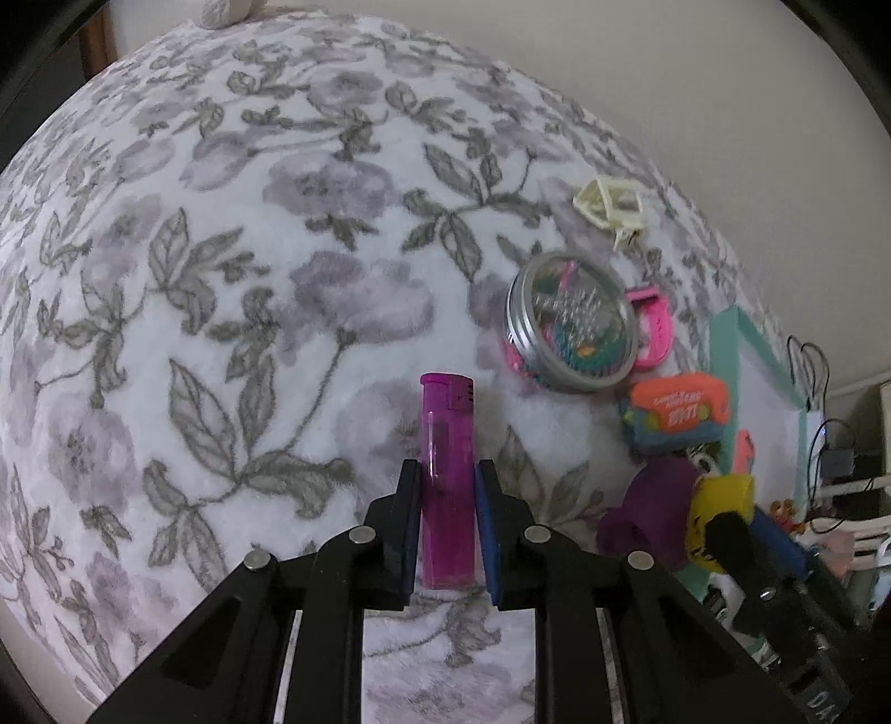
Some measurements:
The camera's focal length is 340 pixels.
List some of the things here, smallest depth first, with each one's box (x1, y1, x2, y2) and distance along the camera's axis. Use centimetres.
purple toy: [597, 456, 701, 571]; 10.9 cm
round glitter tin: [506, 252, 639, 392]; 14.2 cm
orange toy car: [621, 373, 730, 455]; 15.3 cm
cream plastic hair clip: [573, 176, 645, 250]; 18.7 cm

